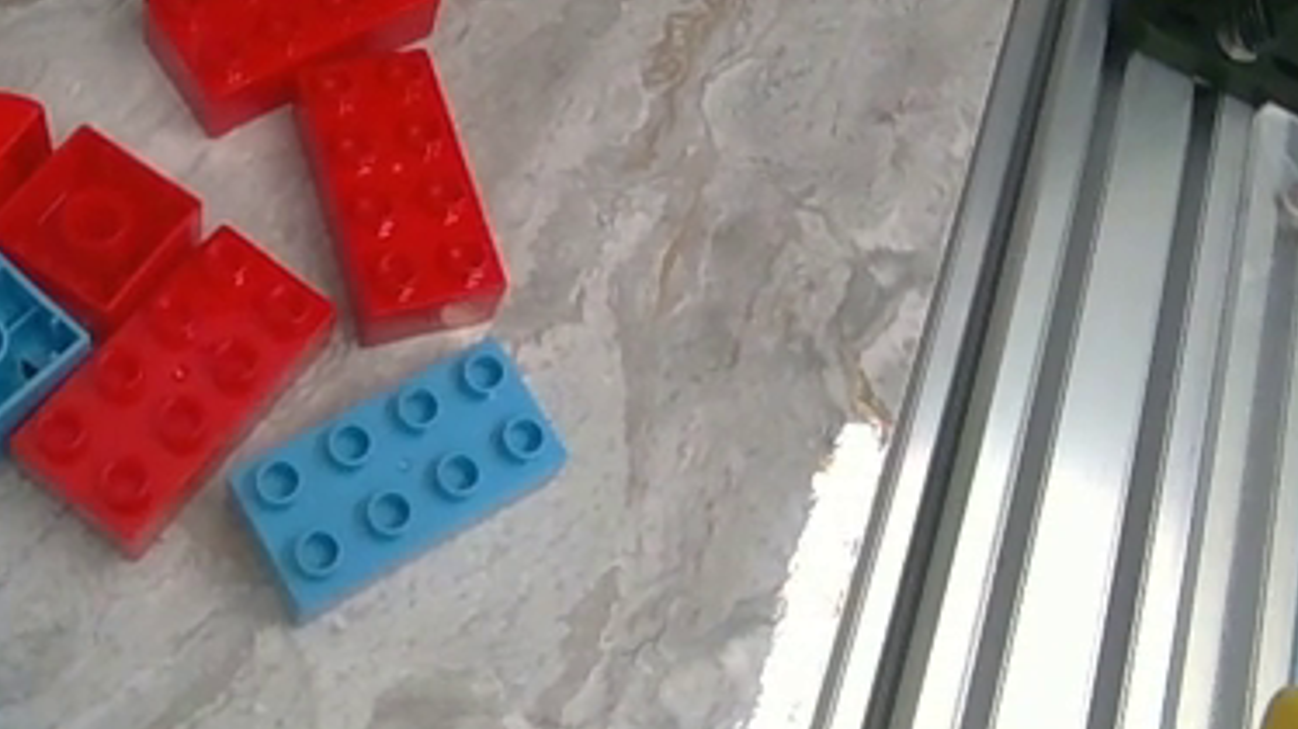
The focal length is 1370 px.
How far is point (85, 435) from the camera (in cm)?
26.3
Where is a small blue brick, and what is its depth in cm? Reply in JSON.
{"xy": [425, 459], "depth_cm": 28.0}
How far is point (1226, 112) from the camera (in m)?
0.401
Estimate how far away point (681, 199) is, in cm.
34.2
